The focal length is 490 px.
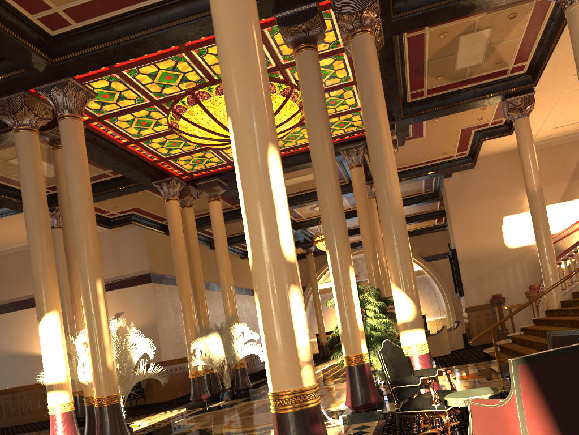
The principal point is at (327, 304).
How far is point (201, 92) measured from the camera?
356 inches

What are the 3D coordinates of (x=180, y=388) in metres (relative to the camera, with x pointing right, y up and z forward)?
(-5.14, -2.93, 17.26)

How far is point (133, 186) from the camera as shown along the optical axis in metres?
12.8

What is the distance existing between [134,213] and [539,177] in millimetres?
12044

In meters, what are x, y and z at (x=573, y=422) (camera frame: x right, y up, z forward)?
(1.61, -0.76, 3.20)

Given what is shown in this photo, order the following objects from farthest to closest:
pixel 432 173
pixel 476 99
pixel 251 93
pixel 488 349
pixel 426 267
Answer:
pixel 426 267
pixel 432 173
pixel 488 349
pixel 476 99
pixel 251 93

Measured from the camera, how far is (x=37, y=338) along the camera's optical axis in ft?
57.0

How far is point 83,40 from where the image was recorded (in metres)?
7.15

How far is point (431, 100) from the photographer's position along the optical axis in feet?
37.1

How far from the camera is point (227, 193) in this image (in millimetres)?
14601

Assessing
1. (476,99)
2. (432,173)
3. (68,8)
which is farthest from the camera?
(432,173)

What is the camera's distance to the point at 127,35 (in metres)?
7.05

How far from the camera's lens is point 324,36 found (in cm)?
736

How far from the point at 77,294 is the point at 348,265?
4946 mm

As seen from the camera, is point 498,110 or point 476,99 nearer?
point 476,99

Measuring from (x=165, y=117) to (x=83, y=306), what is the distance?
454 cm

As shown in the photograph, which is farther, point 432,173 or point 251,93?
point 432,173

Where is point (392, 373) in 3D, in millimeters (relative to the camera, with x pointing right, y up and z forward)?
(675, -709, 5114)

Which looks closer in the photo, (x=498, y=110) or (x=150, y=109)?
(x=150, y=109)

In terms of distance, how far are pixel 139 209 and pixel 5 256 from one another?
609cm

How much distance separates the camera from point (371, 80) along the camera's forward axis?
22.5 ft

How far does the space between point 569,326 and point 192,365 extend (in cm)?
856

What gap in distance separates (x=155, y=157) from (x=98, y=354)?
20.2ft
